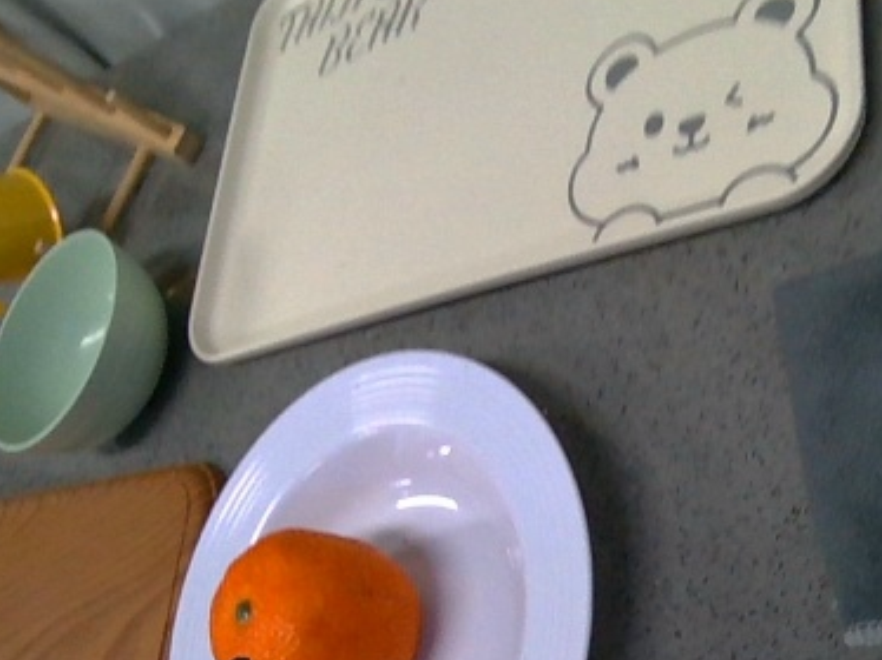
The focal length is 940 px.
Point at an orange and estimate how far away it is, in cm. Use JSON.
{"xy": [321, 609], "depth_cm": 32.9}
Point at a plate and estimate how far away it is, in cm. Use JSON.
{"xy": [416, 451], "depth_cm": 38.5}
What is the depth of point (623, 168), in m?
0.390
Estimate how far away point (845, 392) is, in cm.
30.1
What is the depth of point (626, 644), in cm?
32.7
